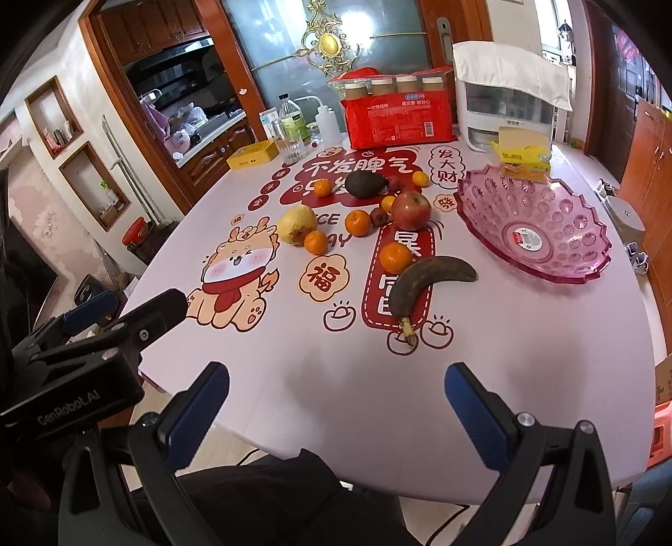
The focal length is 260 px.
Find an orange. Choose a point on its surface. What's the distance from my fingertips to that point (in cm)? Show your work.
Where the fingertips would meet: at (338, 360), depth ≈ 12.9 cm
Orange: at (395, 256), depth ≈ 34.6 cm
Forward = object depth − fingertip depth = 34.6 − 12.9 = 21.7 cm
Right of the fingertips ≈ 8.0 cm
Down from the fingertips ≈ -8.1 cm
Total distance = √(forward² + right² + down²) = √(21.7² + 8.0² + (-8.1)²) = 24.5 cm
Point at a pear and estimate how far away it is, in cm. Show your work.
Location: (297, 225)
Edges: (282, 240), (311, 209)
Size in the image = √((311 − 282)² + (240 − 209)²) = 42 px
Physical size ≈ 7.2 cm
Depth = focal length × physical size / size in the image = 260 × 7.2 / 42 = 44.6 cm
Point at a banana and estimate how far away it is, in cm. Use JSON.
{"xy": [424, 282], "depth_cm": 32.7}
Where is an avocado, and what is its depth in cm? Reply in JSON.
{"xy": [366, 183], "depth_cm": 45.8}
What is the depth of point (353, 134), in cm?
59.7
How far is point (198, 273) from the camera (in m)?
0.495
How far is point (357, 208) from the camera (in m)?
0.481
